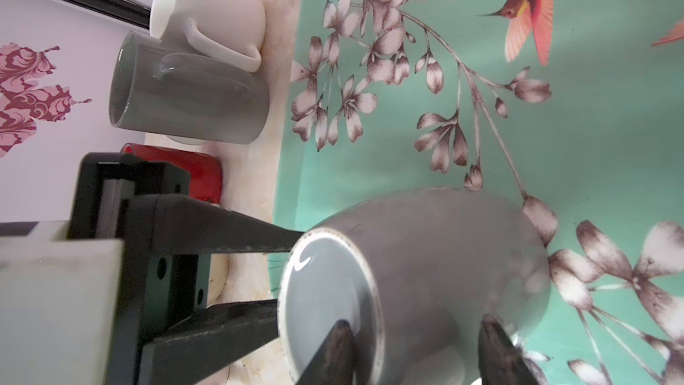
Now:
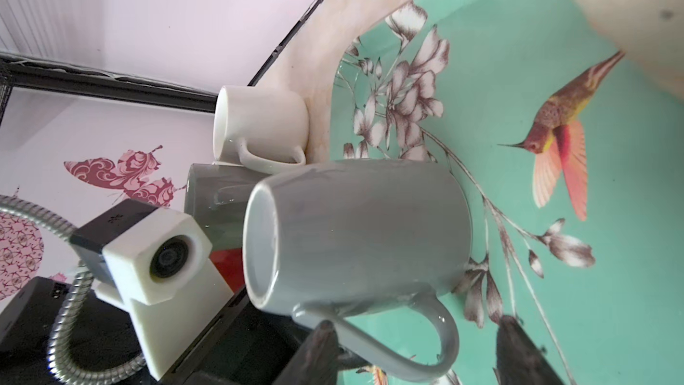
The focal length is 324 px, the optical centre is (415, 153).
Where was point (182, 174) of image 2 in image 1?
[85, 85]
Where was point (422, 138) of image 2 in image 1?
[401, 21]
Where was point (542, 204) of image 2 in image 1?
[512, 58]
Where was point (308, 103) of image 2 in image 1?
[267, 5]
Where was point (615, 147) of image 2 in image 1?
[577, 3]
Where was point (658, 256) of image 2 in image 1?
[600, 79]
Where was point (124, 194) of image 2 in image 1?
[2, 95]
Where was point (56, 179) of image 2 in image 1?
out of view
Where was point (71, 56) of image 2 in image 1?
out of view
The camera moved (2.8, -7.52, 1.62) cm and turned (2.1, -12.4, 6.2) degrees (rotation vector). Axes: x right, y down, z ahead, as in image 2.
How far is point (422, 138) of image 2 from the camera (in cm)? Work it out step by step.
Same point in image 1: (401, 21)
Lens distortion: small, but non-square pixels can throw off triangulation
Estimated depth ≈ 23.1 cm
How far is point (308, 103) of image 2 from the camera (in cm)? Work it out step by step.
Same point in image 1: (267, 5)
Lens distortion: small, but non-square pixels can throw off triangulation
Estimated depth ≈ 41.0 cm
